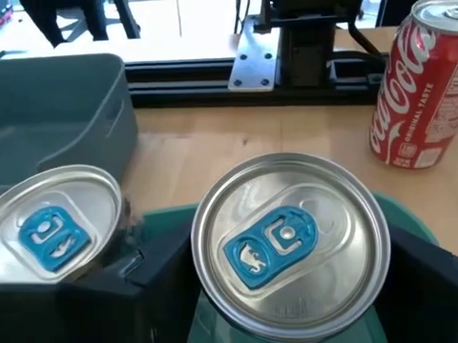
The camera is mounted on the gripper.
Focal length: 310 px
From the camera's view, is it false that the red cola can at (431,80) is to the right of the gripper?
A: no
B: yes
A
If the photo were flipped upside down, which of the red cola can at (431,80) or the silver-teal soda can at (288,242) would end up nearer the bottom edge?
A: the red cola can
B: the silver-teal soda can
A
Explaining to a person looking back at the camera: is the red cola can at (431,80) on their right or left relative to the silver-teal soda can at (288,242)?
A: left
B: right
A
Dragging both straight at the camera, does the red cola can at (431,80) reach it after the silver-teal soda can at (288,242)?
A: yes
B: no
A
A helper must lay a rope straight from the camera to one object. Which requires the shortest rope, the red cola can at (431,80) or the silver-teal soda can at (288,242)?
A: the red cola can
B: the silver-teal soda can
B
Sweeping a ruler's edge top-to-bottom across the picture, which object does it meet first, the red cola can at (431,80) or the silver-teal soda can at (288,242)?
A: the red cola can
B: the silver-teal soda can
A
